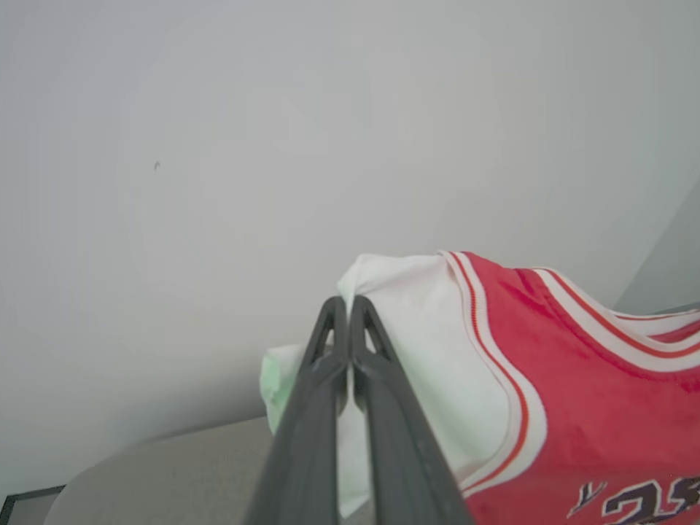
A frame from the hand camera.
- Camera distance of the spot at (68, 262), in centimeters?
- roughly 39.7 centimeters
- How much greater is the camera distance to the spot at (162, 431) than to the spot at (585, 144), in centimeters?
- roughly 22.2 centimeters
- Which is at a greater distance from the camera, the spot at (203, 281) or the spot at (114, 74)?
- the spot at (203, 281)
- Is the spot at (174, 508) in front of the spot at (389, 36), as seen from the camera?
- nope
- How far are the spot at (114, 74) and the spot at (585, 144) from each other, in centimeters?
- roughly 48.2 centimeters
